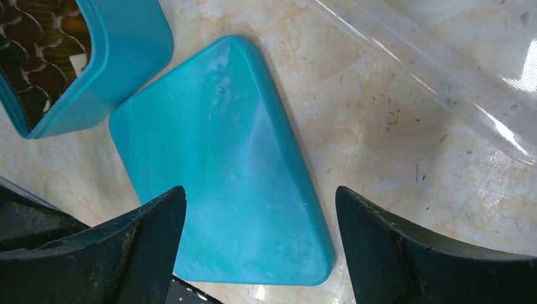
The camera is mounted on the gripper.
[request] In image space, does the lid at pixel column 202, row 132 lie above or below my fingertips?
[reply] above
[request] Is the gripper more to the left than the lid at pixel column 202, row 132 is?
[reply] no
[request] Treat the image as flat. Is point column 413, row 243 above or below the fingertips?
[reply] below
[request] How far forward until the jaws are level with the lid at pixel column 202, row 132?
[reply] 0.066 m
